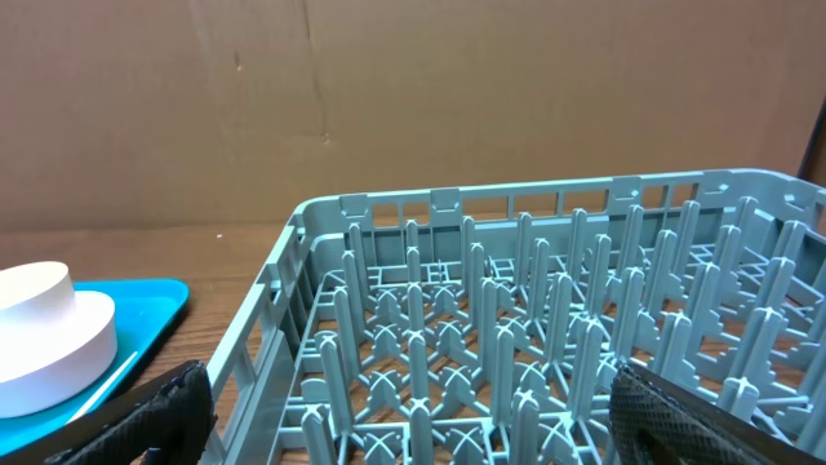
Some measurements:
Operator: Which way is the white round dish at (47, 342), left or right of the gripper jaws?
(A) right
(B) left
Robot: B
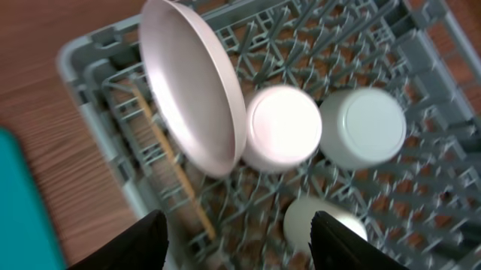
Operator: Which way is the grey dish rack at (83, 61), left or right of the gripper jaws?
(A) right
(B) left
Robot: B
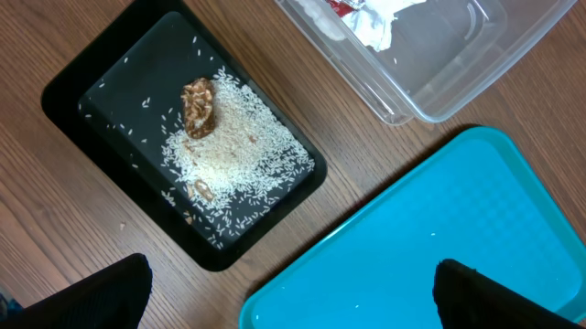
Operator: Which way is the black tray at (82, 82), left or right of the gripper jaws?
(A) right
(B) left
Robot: B
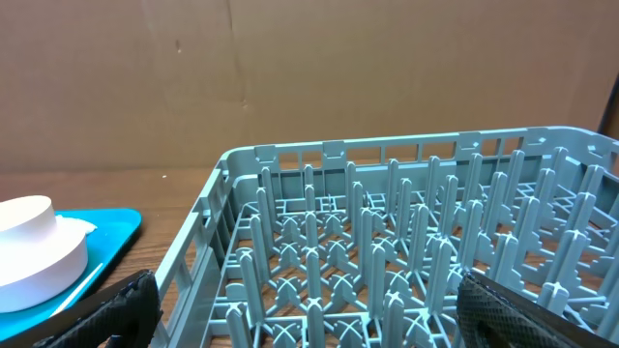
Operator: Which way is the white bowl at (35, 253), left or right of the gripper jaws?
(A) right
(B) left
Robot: B
